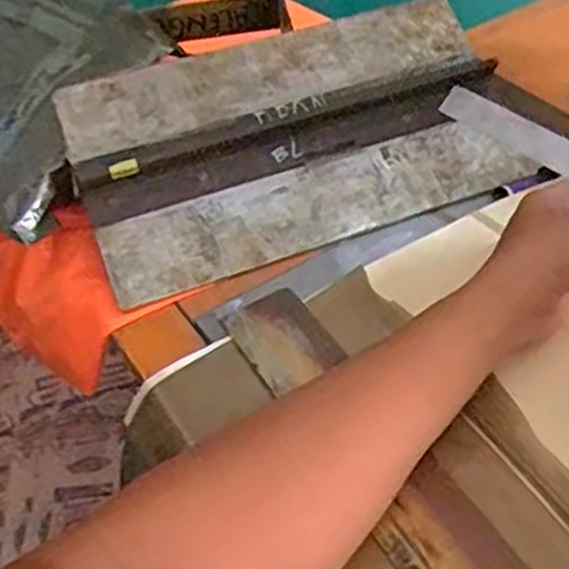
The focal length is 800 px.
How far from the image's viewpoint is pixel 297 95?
66.3 centimetres

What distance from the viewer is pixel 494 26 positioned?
0.908 meters

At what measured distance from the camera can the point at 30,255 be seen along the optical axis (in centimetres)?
67.0

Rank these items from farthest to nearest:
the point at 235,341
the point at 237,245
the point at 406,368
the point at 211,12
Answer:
the point at 211,12 > the point at 237,245 > the point at 235,341 > the point at 406,368

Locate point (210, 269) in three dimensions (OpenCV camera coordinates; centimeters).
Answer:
(-5.7, -1.2, 62.4)

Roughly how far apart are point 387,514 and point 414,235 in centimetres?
24.2

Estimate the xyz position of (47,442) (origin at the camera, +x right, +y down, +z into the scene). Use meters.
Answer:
(-0.358, 0.238, 1.279)

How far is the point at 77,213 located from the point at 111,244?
0.048 m

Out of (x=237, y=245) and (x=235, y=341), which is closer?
(x=235, y=341)

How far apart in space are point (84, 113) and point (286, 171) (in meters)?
0.170

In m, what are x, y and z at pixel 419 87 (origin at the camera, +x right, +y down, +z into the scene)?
(0.116, -0.170, 0.673)

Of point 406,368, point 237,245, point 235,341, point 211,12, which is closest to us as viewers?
point 406,368

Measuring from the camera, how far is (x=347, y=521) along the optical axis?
42.5 centimetres

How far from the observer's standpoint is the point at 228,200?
642mm

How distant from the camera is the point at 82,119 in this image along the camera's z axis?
0.647 meters

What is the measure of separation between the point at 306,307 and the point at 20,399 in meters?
0.856

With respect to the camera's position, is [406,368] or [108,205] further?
[108,205]

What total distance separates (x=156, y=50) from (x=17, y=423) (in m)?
0.799

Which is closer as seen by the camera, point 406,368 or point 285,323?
point 406,368

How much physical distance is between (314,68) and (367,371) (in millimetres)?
322

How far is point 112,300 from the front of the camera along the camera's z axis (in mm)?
617

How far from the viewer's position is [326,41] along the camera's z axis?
682mm

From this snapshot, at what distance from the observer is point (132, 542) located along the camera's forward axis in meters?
0.385
